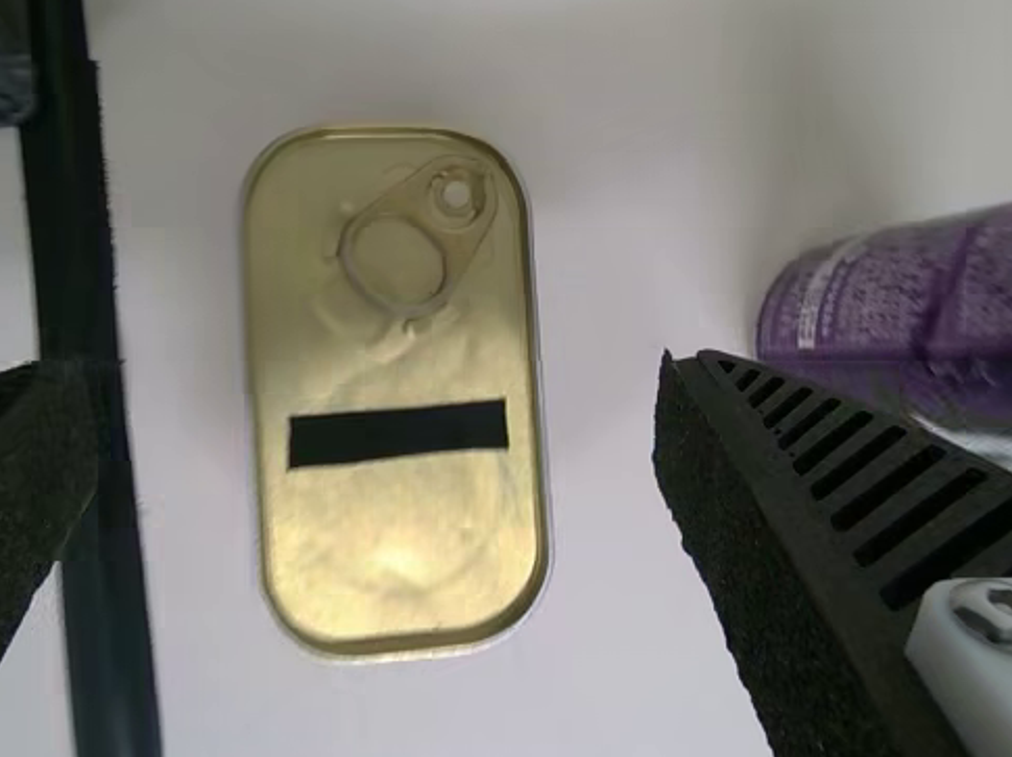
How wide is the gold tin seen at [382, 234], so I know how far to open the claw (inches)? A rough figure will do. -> 3 in
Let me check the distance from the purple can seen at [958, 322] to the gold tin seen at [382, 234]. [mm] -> 123 mm
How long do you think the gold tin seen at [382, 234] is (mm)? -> 128 mm
